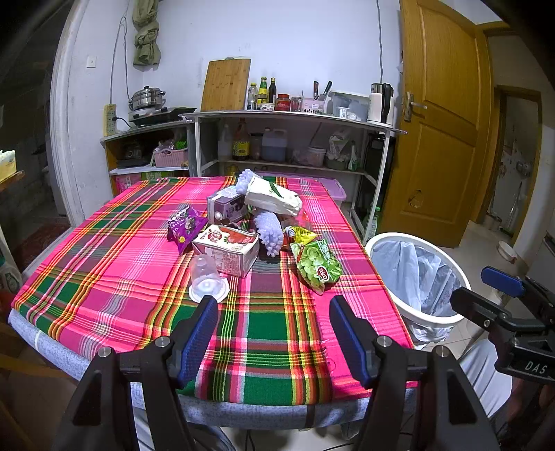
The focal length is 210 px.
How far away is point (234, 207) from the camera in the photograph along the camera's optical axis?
34.0 cm

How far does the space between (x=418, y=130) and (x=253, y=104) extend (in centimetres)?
107.0

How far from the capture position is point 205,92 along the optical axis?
1151mm

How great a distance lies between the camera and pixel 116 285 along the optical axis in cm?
21.6

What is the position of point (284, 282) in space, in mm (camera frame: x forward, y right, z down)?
(247, 11, 46)

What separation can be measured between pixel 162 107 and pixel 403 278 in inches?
72.68

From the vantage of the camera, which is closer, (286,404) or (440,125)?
(286,404)

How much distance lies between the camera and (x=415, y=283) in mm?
413

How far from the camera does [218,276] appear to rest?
0.25m

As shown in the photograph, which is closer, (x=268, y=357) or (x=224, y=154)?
(x=268, y=357)

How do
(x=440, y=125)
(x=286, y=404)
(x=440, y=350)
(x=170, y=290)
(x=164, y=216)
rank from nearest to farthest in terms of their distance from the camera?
(x=440, y=350) < (x=286, y=404) < (x=170, y=290) < (x=164, y=216) < (x=440, y=125)

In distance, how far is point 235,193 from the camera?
33.8 centimetres

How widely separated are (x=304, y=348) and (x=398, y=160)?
4.137 feet

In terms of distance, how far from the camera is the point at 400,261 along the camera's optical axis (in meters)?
0.42

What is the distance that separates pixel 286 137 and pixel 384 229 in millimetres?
870

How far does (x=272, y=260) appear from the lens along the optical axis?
0.933 feet

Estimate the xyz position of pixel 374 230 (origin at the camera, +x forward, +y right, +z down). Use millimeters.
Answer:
(1217, 609, -77)

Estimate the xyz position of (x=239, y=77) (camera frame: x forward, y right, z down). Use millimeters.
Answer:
(1106, -244, -1116)

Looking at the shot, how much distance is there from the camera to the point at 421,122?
88.5 cm

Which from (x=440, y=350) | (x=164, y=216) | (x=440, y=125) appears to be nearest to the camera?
(x=440, y=350)

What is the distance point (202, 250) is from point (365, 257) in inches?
9.00

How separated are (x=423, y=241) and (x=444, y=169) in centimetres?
109.3
